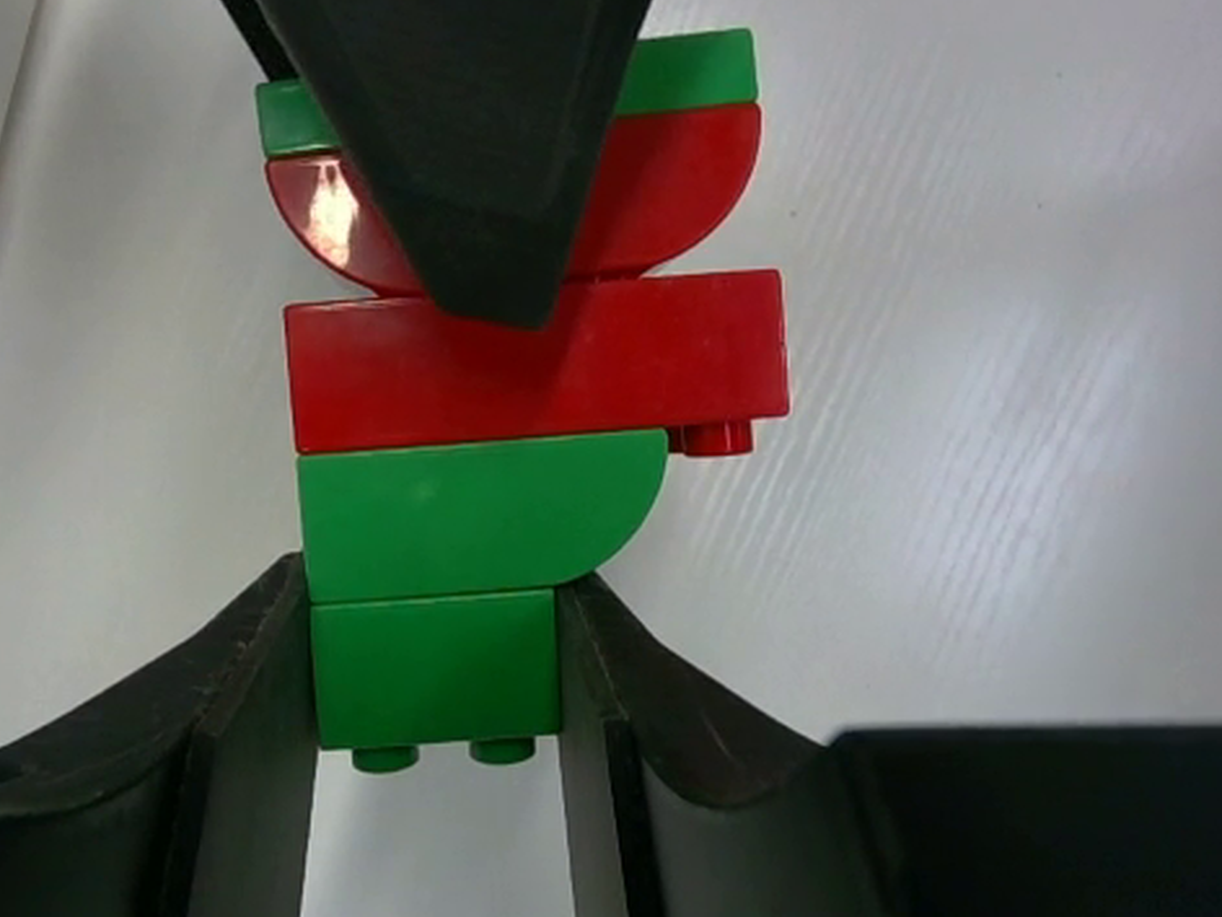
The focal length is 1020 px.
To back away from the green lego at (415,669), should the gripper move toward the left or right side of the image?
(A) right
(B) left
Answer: (A) right
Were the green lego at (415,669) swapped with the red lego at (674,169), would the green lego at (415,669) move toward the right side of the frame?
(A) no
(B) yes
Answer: (B) yes
